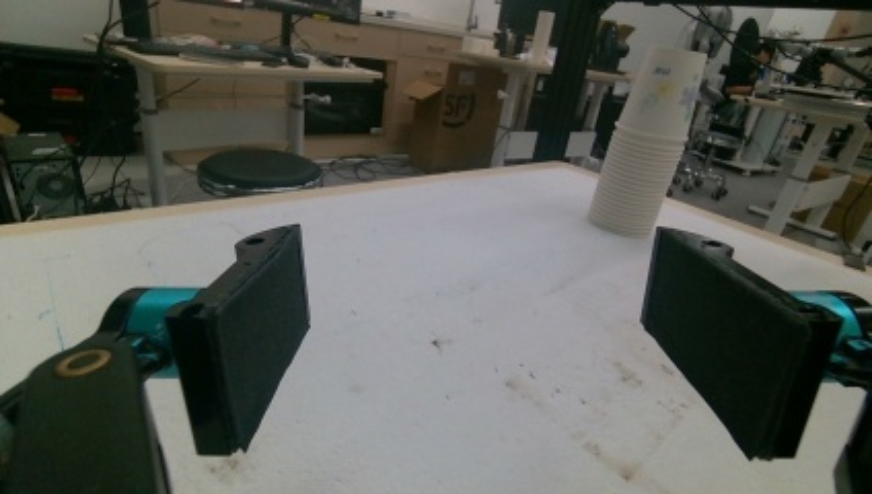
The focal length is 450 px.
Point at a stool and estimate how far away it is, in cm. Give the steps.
Pixel: (241, 171)
Edges: (197, 175), (316, 166)
Size in pixels = sqrt((316 - 197)^2 + (175 - 166)^2) = 119 px
Physical size: about 30.1 cm
Depth = focal length * physical size / size in pixels = 450 * 30.1 / 119 = 113.8 cm
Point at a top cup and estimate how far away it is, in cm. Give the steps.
Pixel: (661, 101)
Edges: (652, 132), (672, 50)
Size in pixels = sqrt((672 - 652)^2 + (132 - 50)^2) = 84 px
Physical size: about 7.6 cm
Depth = focal length * physical size / size in pixels = 450 * 7.6 / 84 = 40.7 cm
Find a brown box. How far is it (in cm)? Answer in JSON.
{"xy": [459, 108], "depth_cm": 264.3}
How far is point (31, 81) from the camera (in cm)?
208.2
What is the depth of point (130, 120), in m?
2.206
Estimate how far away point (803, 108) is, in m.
1.694
